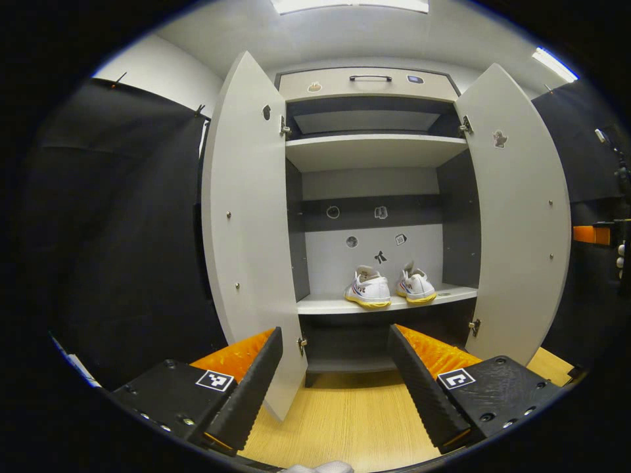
Input: Let me check the distance from the spot at pixel (320,113) to the top drawer @ (369,84). In cm, please. Use a full sentence.
Output: The top drawer @ (369,84) lies at a distance from the spot at pixel (320,113) of about 17.9 cm.
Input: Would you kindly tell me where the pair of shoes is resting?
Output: The shoes are on a shelf inside the open cabinet.
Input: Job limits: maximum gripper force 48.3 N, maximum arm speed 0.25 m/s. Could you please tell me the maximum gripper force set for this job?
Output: 48.3 N
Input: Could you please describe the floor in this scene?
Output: The floor is a light, yellowish wood-look surface.
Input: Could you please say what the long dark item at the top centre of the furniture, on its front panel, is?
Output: A handle
